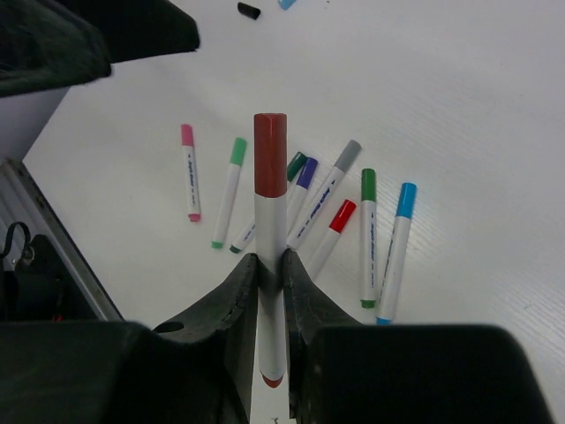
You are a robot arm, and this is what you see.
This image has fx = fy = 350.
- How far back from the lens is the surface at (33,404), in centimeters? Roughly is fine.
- It's roughly 3 cm from the lens.
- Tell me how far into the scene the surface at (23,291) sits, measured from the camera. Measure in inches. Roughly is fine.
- The depth is 16 in.
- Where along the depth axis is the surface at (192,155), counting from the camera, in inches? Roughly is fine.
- It's about 16 in away.
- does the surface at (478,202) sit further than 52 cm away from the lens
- no
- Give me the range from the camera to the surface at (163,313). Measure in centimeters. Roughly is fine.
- 38 cm or so.
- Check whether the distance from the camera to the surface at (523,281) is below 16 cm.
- no
